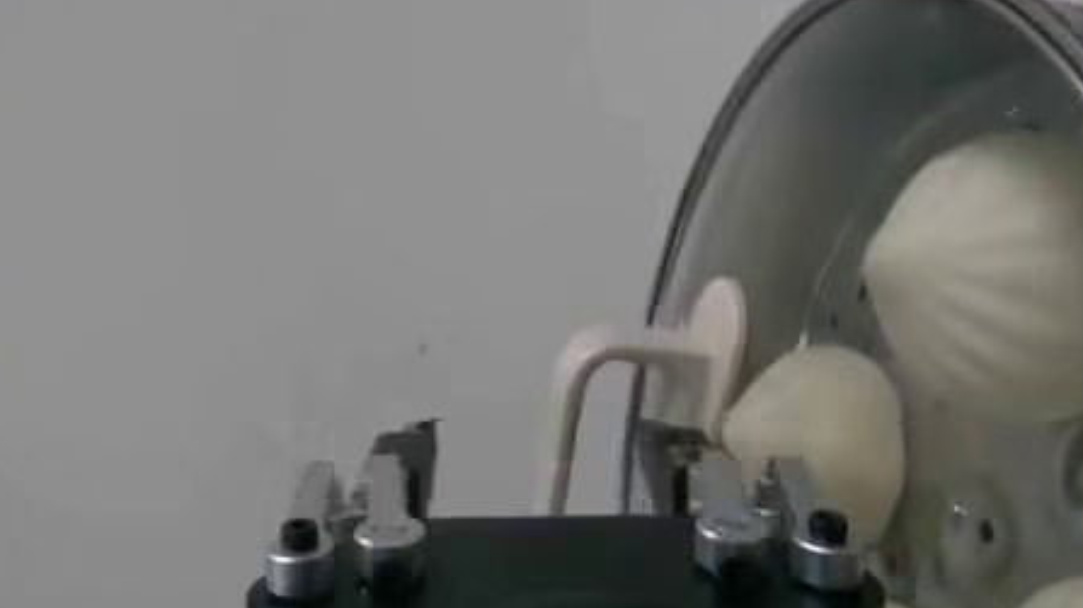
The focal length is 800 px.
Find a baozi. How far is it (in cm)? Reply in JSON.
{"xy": [1013, 260], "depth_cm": 19.5}
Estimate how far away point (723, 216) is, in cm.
32.8
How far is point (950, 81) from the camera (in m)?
0.242
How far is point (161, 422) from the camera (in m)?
0.527
